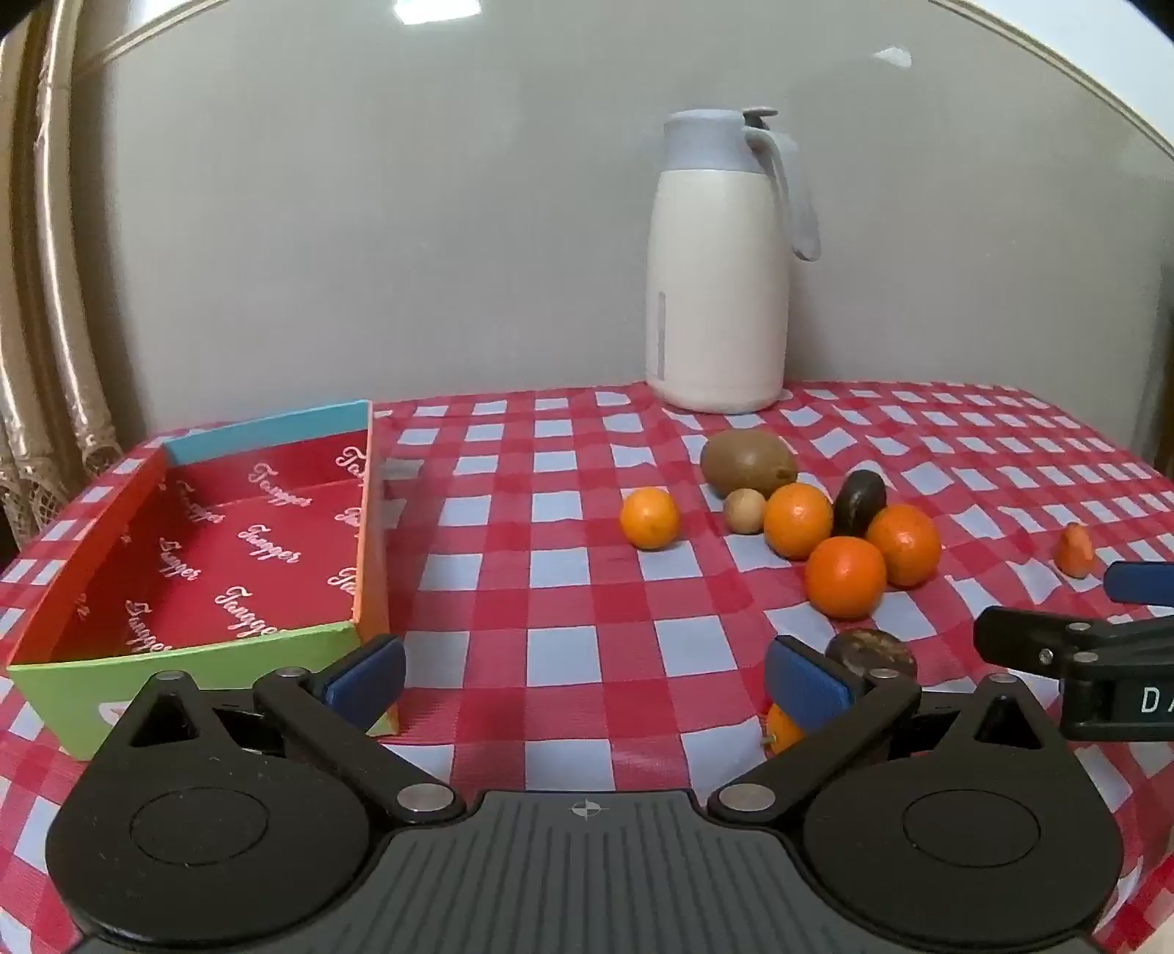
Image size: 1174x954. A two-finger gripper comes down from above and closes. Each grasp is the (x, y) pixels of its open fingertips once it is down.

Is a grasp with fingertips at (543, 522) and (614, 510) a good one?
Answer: No

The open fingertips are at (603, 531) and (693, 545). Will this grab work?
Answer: Yes

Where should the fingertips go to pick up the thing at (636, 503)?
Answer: [[613, 544], [688, 531]]

